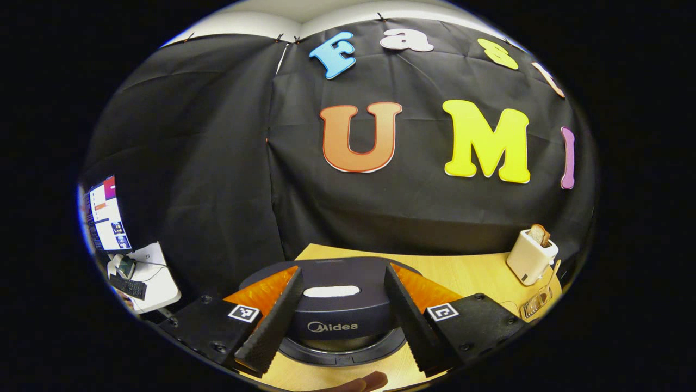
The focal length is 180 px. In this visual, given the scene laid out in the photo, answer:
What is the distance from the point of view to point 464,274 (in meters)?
0.41

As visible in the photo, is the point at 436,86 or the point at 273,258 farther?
the point at 273,258

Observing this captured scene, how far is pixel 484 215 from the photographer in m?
0.43

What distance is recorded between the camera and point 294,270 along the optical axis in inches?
5.21

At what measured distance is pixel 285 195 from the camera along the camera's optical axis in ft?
2.42

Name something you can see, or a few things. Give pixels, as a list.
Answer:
- raised cooker lid [331, 294]

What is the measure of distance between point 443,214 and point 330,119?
566 millimetres

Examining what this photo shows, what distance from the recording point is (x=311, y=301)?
4.40 inches

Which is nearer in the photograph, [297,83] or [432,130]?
[432,130]

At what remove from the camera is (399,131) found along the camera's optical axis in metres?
0.51

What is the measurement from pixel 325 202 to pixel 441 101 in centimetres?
58.7

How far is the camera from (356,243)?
67.2cm

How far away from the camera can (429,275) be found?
17.65 inches

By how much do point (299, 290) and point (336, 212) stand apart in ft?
1.74

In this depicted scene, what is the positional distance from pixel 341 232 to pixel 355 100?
594 millimetres

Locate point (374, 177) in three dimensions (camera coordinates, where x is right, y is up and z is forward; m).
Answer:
(0.092, 0.077, 0.569)

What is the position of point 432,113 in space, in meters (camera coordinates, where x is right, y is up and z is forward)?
(0.273, 0.306, 0.444)

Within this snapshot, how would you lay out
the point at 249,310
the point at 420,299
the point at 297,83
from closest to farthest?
the point at 249,310 < the point at 420,299 < the point at 297,83
